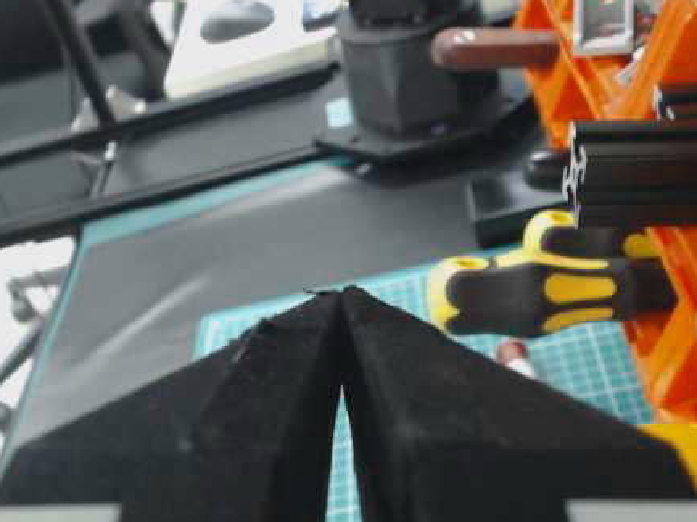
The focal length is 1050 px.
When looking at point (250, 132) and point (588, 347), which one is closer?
point (588, 347)

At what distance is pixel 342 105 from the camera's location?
2.860 feet

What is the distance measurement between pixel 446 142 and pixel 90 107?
1.341ft

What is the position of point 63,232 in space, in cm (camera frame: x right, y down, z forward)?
(-23.8, -2.4, 86.9)

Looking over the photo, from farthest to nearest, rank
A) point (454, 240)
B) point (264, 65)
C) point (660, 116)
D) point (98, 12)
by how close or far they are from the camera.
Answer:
point (98, 12) > point (264, 65) > point (454, 240) > point (660, 116)

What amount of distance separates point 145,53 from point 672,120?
4.842 feet

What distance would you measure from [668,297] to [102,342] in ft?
1.505

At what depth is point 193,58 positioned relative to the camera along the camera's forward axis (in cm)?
119.5

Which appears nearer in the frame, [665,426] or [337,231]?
[665,426]

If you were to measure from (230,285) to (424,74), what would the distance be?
0.694 ft

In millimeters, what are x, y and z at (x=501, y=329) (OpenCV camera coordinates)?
(52, 23, 358)

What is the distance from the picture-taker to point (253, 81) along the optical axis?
0.970 meters

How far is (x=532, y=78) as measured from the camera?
558 millimetres

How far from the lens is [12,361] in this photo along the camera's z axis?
1893 mm

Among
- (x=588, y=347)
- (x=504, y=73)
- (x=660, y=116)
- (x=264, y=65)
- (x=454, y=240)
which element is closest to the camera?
(x=660, y=116)

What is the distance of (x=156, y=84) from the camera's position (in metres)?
1.677

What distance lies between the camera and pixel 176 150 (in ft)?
3.027

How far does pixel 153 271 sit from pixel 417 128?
226 mm

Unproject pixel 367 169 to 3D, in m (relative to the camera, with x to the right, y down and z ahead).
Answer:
(0.015, -0.070, 0.808)

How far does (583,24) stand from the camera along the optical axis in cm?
34.2

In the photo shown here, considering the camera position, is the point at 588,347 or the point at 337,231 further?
the point at 337,231

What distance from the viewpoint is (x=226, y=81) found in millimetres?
1164

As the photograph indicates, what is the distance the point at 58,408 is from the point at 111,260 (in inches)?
6.25
